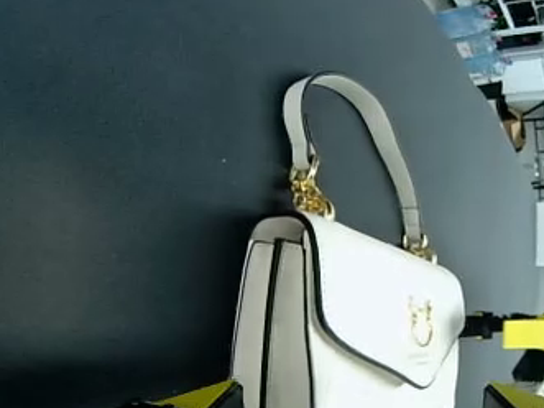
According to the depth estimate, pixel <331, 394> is 5.5 inches from the camera.
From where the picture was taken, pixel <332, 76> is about 9.0 inches away.
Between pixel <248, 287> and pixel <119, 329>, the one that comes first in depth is pixel <119, 329>.
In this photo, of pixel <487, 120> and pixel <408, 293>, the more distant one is pixel <487, 120>.
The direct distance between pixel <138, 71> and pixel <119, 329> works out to 4.6 inches.
